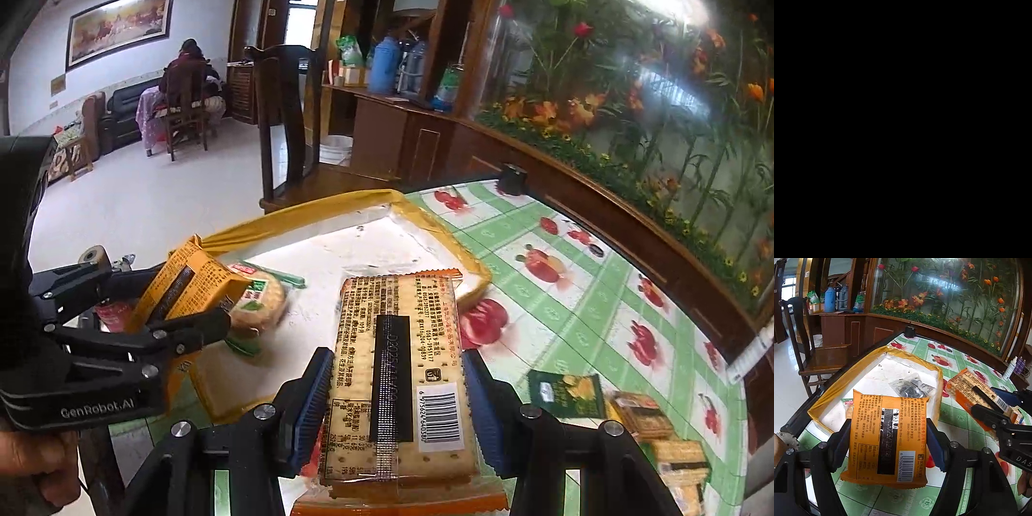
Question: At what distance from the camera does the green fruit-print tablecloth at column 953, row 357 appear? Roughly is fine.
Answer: 0.56m

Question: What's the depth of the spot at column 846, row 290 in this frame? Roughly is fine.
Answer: 1.04m

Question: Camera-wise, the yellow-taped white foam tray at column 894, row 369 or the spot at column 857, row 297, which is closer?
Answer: the yellow-taped white foam tray at column 894, row 369

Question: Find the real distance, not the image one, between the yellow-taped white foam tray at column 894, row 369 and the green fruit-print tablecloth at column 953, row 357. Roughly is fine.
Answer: 0.37m

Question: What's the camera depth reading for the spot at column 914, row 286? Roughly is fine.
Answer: 0.99m

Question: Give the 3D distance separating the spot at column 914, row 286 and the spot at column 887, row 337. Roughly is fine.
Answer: 0.98m

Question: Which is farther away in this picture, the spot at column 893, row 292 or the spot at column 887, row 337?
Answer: the spot at column 893, row 292

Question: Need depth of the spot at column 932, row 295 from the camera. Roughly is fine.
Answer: 1.01m

